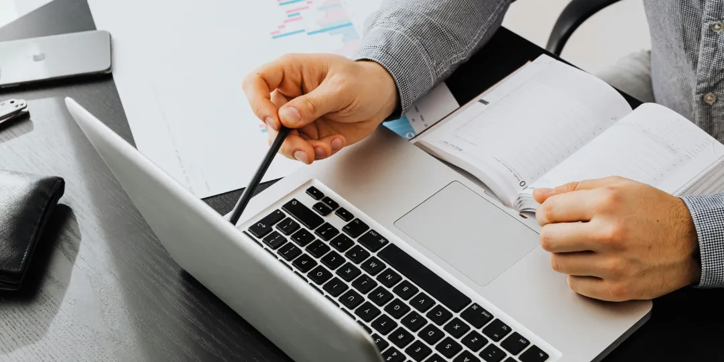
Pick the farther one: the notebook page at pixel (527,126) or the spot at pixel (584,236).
notebook page at pixel (527,126)
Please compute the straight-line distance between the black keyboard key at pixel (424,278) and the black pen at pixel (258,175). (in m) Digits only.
0.155
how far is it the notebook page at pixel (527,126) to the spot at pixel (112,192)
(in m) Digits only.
0.364
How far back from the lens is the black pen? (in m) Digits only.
0.845
